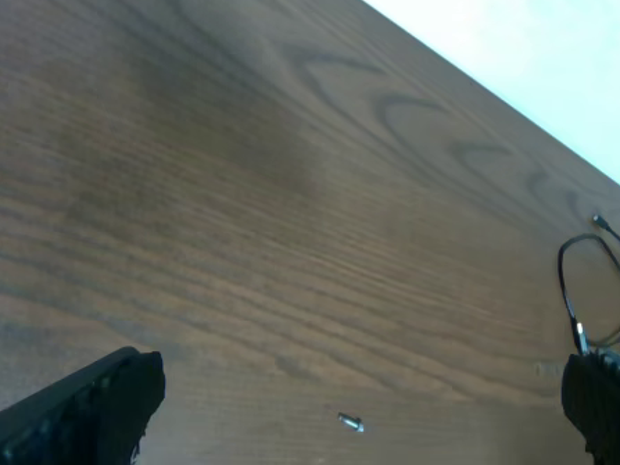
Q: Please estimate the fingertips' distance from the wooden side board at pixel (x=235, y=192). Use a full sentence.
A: Distance from the claw tips to the wooden side board at pixel (x=235, y=192) is estimated at 24.8 cm.
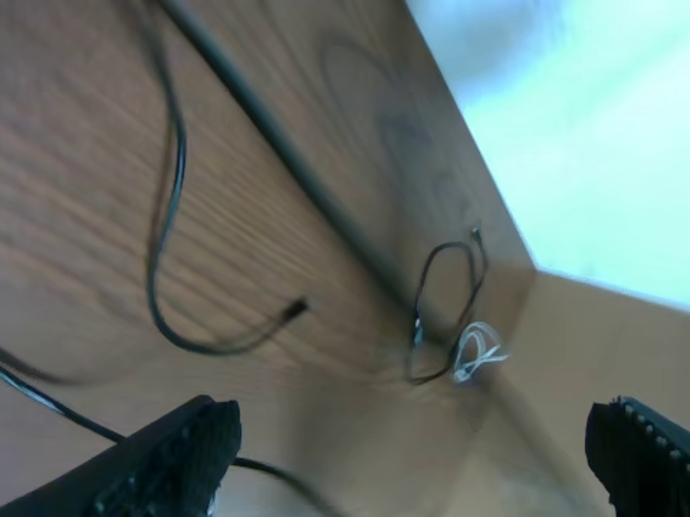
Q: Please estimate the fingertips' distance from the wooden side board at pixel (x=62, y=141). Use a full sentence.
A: Distance from the claw tips to the wooden side board at pixel (x=62, y=141) is estimated at 24.9 cm.
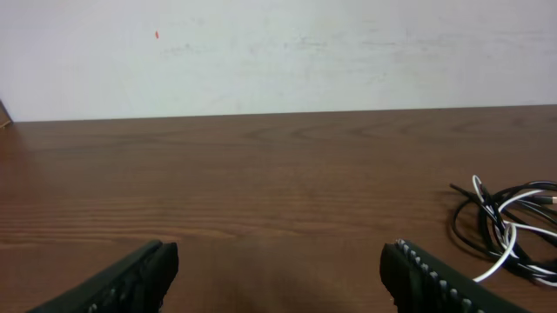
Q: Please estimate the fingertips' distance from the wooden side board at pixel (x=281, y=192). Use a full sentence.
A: Distance from the claw tips to the wooden side board at pixel (x=281, y=192) is estimated at 29.1 cm.
